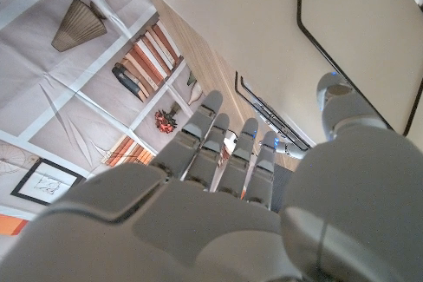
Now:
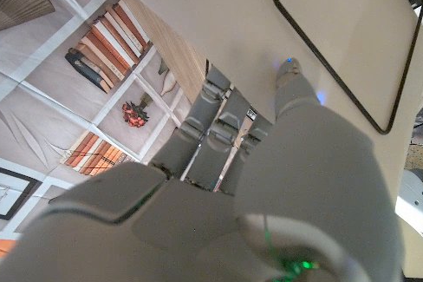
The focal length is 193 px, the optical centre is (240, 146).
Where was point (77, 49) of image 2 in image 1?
[122, 63]
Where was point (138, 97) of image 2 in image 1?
[169, 106]
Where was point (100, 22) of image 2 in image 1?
[141, 40]
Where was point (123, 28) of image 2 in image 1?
[159, 44]
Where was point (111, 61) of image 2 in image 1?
[148, 73]
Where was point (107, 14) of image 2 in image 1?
[147, 33]
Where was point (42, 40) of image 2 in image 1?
[96, 57]
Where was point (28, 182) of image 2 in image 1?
[75, 178]
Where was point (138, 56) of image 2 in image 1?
[170, 69]
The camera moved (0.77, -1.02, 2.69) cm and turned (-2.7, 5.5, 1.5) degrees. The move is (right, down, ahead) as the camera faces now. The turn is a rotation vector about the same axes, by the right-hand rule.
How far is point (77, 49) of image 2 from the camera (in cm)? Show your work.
Match in image 1: (122, 63)
Lens distortion: small, but non-square pixels can throw off triangulation
Depth by eye ≈ 47.1 cm
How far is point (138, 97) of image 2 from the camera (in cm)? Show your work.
Match in image 1: (169, 106)
Lens distortion: small
Without the rotation = (169, 106) rotated by (2.7, -5.5, -1.5) degrees = (145, 97)
Shift in x = 145 - 138 = 7 px, too small to triangulate
Depth by eye ≈ 63.3 cm
